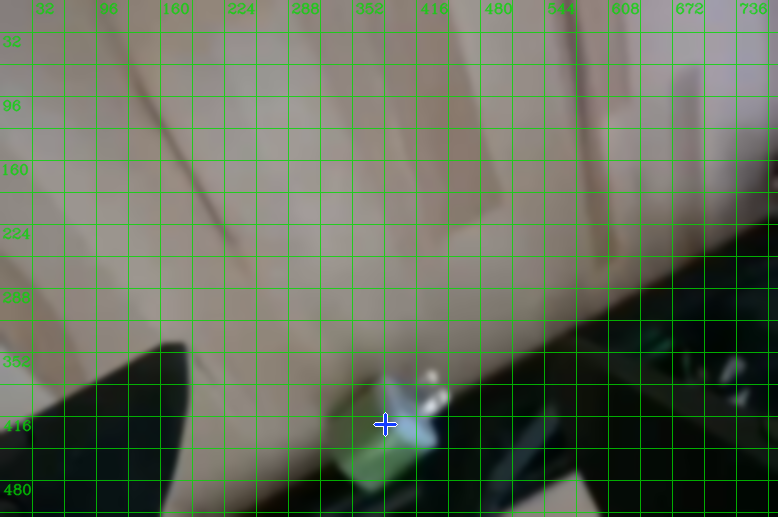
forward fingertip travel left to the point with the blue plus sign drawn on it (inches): 4.4
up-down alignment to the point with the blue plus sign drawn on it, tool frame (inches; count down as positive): +3.4
